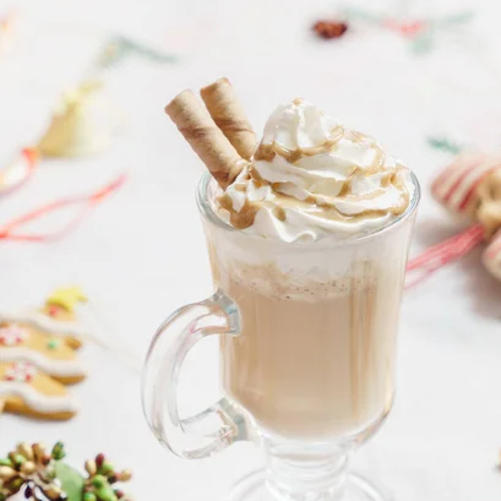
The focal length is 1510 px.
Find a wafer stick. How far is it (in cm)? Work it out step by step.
Position in the image: (205, 137)
Endpoints: (177, 96), (233, 179)
Apparent size = √((233 - 177)² + (179 - 96)²) = 100 px
Actual size ≈ 3.6 cm
Distance = focal length × actual size / apparent size = 1510 × 3.6 / 100 = 54.4 cm
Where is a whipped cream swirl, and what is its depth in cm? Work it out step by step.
Position in the image: (314, 180)
Endpoints: (218, 197), (409, 178)
Apparent size = √((409 - 218)² + (197 - 178)²) = 192 px
Actual size ≈ 6.7 cm
Distance = focal length × actual size / apparent size = 1510 × 6.7 / 192 = 52.7 cm
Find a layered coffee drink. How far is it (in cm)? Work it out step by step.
Position in the image: (312, 276)
Endpoints: (310, 440), (312, 107)
Apparent size = √((312 - 310)² + (440 - 107)²) = 333 px
Actual size ≈ 11.7 cm
Distance = focal length × actual size / apparent size = 1510 × 11.7 / 333 = 53.1 cm
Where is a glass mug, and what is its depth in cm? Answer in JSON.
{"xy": [290, 392], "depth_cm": 55.0}
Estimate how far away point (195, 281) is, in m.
0.757
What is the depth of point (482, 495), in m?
0.611
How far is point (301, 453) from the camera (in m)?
0.578
